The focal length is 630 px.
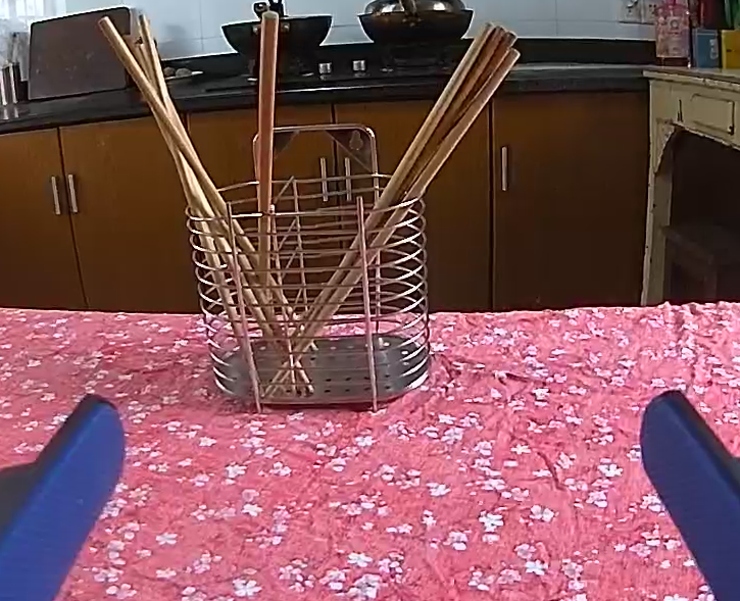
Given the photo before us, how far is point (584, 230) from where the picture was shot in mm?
1482

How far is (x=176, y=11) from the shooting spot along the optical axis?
1.835 m

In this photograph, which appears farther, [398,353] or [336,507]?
[398,353]

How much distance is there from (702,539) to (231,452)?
0.297 m

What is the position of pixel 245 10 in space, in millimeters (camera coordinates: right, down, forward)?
(-404, -914, 1823)

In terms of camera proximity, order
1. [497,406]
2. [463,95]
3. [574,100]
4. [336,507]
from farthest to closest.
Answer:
1. [574,100]
2. [497,406]
3. [463,95]
4. [336,507]

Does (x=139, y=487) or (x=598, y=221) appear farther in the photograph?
(x=598, y=221)

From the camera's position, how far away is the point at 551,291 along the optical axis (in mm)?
1554

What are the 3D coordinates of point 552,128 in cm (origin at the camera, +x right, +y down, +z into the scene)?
(42.8, -39.7, 138.4)

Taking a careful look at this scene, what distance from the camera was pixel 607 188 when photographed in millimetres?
1435

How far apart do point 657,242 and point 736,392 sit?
112.3cm

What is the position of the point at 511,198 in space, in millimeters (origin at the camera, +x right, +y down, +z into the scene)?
(338, -240, 1459)

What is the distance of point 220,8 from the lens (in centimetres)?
182.5

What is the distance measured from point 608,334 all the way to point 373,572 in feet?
0.937

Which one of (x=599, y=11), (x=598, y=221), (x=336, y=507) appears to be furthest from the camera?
(x=599, y=11)

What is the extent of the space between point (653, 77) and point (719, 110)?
1.173 ft

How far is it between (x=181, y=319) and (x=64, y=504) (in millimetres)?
446

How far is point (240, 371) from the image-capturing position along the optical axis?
384 mm

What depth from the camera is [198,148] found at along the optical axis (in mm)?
1452

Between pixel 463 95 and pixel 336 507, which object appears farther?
pixel 463 95

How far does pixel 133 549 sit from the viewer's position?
0.270 m

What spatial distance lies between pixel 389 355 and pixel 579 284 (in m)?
1.268

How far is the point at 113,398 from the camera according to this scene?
40.1 cm
